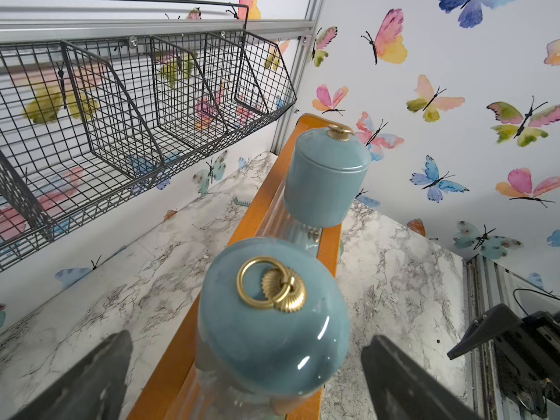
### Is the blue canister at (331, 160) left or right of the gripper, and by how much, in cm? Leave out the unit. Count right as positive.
8.0

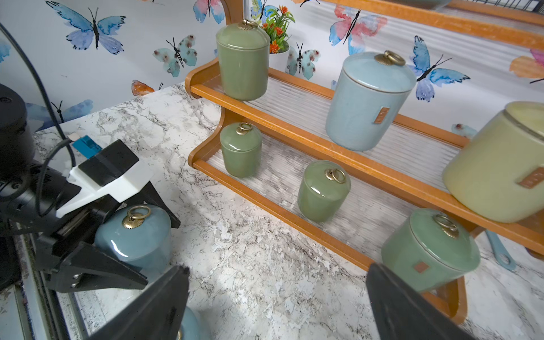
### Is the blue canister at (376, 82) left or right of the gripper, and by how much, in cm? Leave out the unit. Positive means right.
10.4

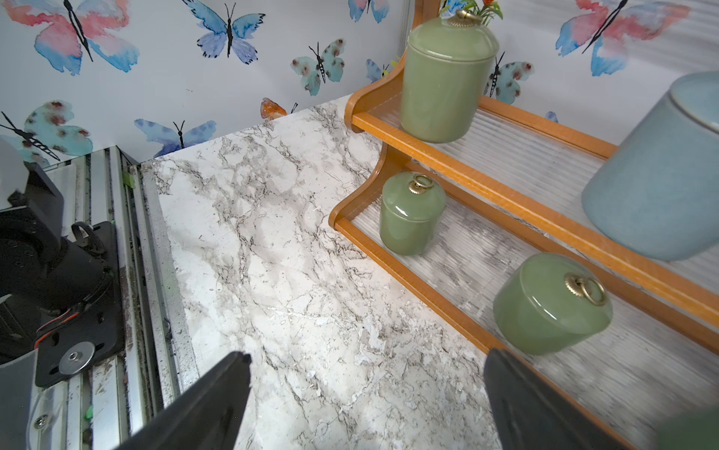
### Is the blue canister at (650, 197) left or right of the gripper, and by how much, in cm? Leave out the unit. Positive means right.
18.0

